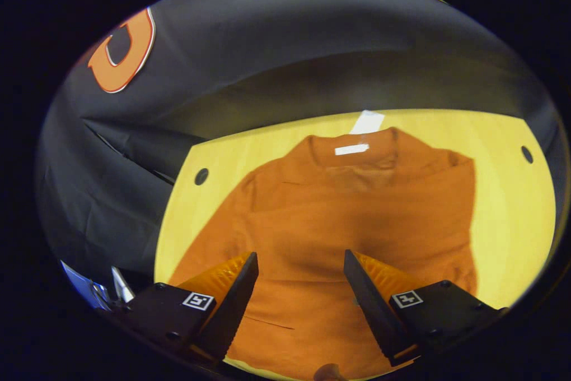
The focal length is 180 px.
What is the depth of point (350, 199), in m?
0.264
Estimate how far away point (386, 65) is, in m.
0.208
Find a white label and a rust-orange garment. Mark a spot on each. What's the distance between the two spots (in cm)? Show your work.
White label: at (351, 148), depth ~ 31.6 cm
Rust-orange garment: at (344, 218), depth ~ 24.9 cm
Offset in the image plane ~ 13.2 cm
Depth offset = 31.6 - 24.9 = 6.7 cm
Total distance = sqrt(offset in the image plane**2 + depth offset**2) = sqrt(13.2**2 + 6.7**2) = 14.8 cm
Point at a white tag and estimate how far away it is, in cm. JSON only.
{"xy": [367, 122], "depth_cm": 34.1}
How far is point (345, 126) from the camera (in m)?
0.355
